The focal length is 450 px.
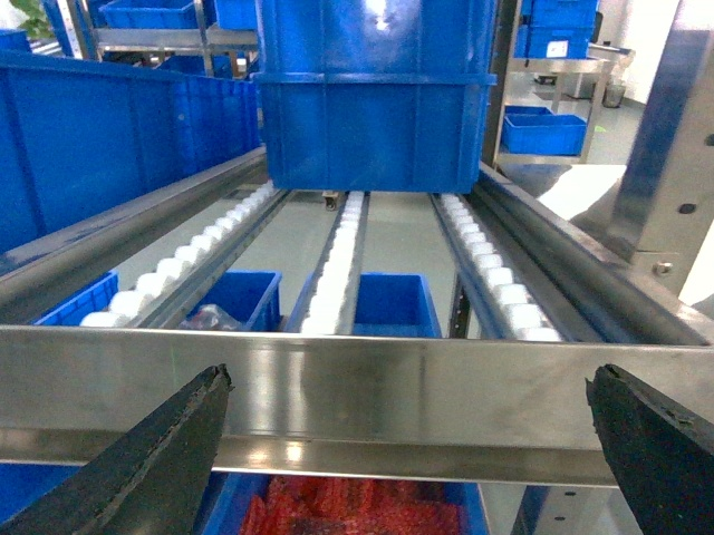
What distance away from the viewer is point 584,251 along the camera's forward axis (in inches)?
14.83

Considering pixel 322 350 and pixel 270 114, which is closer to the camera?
pixel 322 350

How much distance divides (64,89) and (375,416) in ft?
1.446

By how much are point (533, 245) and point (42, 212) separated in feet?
1.619

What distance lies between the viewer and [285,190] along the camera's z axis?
30.60 inches

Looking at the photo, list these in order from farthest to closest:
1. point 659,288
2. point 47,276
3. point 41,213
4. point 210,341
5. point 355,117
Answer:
point 355,117 > point 41,213 > point 47,276 > point 659,288 > point 210,341

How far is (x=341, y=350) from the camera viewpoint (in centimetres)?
24.0

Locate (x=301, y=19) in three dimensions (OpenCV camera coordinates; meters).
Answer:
(-0.087, -0.355, 0.612)

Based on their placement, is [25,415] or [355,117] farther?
[355,117]

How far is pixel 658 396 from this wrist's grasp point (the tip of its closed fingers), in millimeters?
64

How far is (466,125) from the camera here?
64.7cm

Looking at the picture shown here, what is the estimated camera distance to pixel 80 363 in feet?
0.802

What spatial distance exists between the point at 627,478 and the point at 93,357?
0.253 metres

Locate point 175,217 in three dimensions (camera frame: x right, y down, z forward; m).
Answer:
(-0.238, -0.075, 0.564)

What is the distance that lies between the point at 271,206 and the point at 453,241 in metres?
0.296

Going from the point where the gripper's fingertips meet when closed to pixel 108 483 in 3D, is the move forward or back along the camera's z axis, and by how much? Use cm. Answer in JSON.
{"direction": "back", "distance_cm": 3.7}

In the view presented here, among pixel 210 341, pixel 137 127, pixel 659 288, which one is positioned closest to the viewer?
pixel 210 341

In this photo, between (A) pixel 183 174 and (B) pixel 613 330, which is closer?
(B) pixel 613 330

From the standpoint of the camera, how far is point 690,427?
80mm

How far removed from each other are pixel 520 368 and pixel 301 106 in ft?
1.775

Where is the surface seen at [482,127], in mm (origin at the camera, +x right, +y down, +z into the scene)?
(175, -224, 669)

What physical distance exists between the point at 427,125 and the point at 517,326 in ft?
1.376

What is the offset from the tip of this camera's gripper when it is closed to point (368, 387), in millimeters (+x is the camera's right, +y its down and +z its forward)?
(-7, 37, 142)

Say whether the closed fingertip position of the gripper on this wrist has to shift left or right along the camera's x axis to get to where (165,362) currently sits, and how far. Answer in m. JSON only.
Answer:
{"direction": "left", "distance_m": 0.117}

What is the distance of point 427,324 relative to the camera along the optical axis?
1.128 meters

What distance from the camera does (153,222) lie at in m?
0.510

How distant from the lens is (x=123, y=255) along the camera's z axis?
453 mm
